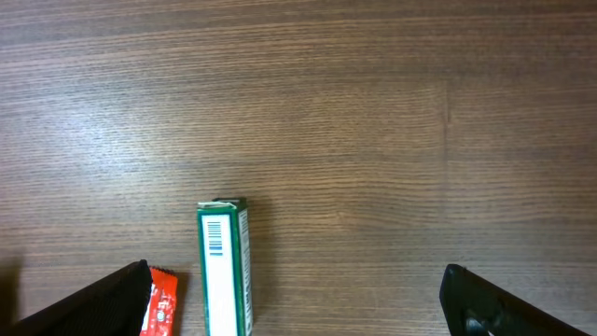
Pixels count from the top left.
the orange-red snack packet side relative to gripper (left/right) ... Left.
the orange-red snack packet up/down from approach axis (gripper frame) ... Down: 0.116 metres.
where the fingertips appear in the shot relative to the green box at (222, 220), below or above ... Below.
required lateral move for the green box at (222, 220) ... Left.
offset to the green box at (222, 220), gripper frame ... Left: 0.045 metres; down: 0.036 metres; forward: 0.084 metres.
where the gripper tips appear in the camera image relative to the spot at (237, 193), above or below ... Below.
